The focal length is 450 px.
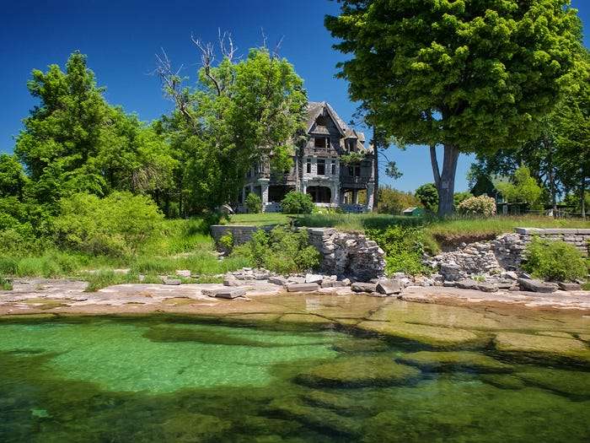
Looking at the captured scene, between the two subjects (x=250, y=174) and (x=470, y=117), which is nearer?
(x=470, y=117)

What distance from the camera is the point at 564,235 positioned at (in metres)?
17.3

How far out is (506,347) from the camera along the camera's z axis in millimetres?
8359

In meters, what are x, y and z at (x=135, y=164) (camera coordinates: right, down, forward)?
(-10.64, -3.82, 29.97)

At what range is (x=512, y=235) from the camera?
17.6m

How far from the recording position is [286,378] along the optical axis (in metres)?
6.77

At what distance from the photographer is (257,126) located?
2742 cm

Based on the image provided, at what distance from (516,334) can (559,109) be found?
24835 mm

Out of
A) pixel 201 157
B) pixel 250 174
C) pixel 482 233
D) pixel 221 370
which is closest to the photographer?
pixel 221 370

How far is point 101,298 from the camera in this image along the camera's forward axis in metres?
12.8

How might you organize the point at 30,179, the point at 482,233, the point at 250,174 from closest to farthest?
the point at 482,233 → the point at 30,179 → the point at 250,174

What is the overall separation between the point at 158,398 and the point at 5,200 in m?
18.6

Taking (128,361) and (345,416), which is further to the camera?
(128,361)

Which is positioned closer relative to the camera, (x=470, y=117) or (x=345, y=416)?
(x=345, y=416)

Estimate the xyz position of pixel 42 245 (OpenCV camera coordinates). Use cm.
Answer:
(-1111, 104, 1980)

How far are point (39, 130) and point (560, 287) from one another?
2638cm

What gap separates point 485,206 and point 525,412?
32941mm

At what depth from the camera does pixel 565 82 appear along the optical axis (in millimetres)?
18406

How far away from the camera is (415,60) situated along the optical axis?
18109 mm

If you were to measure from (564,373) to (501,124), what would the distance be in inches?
539

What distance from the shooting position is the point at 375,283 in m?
15.7

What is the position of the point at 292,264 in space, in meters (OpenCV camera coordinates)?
(-0.12, 1.74, 18.22)

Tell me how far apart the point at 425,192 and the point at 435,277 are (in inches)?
1292
